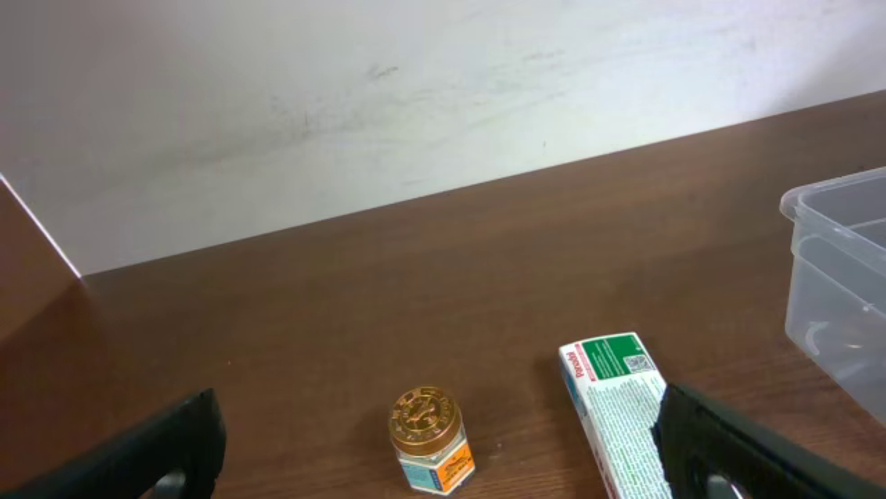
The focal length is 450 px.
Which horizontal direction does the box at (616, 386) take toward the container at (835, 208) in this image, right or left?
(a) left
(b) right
(b)

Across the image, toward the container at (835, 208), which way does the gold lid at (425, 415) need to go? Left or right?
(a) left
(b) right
(b)

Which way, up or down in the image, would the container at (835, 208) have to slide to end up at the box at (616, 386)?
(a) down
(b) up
(a)

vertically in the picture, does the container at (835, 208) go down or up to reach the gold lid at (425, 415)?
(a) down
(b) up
(a)

